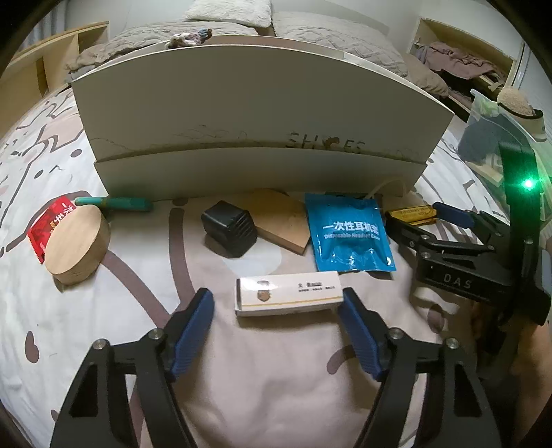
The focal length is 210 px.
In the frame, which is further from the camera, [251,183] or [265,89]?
[251,183]

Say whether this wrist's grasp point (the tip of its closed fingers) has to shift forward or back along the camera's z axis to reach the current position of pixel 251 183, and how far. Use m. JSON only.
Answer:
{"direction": "forward", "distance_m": 0.032}

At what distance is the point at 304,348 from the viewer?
0.10 m

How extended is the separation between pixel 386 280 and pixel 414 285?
2.9cm

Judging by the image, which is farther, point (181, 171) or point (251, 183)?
point (251, 183)

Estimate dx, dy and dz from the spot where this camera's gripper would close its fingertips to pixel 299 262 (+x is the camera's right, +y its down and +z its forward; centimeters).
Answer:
(1.7, -1.8, 0.8)

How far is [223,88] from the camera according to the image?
0.320ft

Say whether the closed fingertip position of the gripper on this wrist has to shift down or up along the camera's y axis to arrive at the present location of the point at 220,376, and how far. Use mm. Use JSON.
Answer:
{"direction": "down", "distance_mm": 38}

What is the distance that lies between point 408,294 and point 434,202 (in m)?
0.16

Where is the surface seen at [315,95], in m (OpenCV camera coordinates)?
(0.026, -0.088, 0.109)

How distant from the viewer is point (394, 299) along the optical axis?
0.13 m

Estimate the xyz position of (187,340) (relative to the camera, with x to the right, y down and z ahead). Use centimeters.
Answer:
(-3.6, 4.4, 7.6)

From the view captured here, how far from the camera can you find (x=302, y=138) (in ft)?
0.45

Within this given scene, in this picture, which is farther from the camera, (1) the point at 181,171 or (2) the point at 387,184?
(2) the point at 387,184

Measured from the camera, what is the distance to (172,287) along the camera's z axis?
0.378ft

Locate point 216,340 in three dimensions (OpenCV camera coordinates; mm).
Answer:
(-31, 56, 101)

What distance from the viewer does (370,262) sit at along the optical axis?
13.9cm

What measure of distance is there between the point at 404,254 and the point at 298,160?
4.56 inches

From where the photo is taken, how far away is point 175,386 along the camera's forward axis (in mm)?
82

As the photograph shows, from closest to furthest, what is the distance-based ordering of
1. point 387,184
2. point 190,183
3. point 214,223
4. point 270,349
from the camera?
1. point 270,349
2. point 214,223
3. point 190,183
4. point 387,184

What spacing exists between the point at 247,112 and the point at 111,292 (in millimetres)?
143

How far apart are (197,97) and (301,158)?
0.280 ft

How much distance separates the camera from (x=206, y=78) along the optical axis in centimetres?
8.9

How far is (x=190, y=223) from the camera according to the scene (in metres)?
0.14

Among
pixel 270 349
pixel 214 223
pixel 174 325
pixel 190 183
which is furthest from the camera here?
pixel 190 183

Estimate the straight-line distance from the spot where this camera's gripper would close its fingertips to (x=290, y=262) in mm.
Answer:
22

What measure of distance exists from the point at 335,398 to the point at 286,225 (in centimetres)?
11.8
